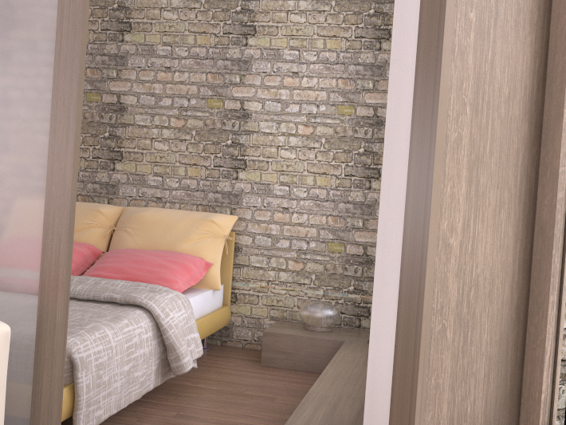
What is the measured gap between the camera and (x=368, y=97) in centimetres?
505

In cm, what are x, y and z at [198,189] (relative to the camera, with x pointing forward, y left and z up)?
(537, 64, 18)

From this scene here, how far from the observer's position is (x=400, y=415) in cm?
202

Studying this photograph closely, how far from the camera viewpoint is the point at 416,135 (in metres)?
2.01

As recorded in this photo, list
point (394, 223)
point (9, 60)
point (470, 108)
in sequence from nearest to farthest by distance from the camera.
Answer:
point (470, 108), point (394, 223), point (9, 60)

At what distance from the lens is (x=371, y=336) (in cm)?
222

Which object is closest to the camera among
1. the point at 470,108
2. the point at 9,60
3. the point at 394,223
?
the point at 470,108

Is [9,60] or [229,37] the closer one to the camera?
[9,60]

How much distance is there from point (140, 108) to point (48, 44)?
2.99 meters

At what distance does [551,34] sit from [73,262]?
149 inches

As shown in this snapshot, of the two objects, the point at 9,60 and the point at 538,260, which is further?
the point at 9,60

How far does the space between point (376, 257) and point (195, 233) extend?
303 centimetres

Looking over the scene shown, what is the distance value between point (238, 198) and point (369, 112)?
116cm

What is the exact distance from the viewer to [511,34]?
202cm

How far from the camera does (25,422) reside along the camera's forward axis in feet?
8.38

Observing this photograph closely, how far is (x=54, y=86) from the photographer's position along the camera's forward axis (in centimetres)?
248

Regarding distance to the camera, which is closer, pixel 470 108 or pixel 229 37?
pixel 470 108

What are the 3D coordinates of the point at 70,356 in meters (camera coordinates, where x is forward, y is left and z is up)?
(3.10, 0.92, -0.62)

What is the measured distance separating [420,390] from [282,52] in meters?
3.66

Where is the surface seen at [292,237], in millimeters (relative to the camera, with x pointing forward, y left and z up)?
(5211, -69, -181)

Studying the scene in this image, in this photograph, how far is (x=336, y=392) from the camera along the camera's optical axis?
11.5 ft

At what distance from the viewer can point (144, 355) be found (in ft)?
12.3

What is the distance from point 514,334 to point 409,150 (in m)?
0.64
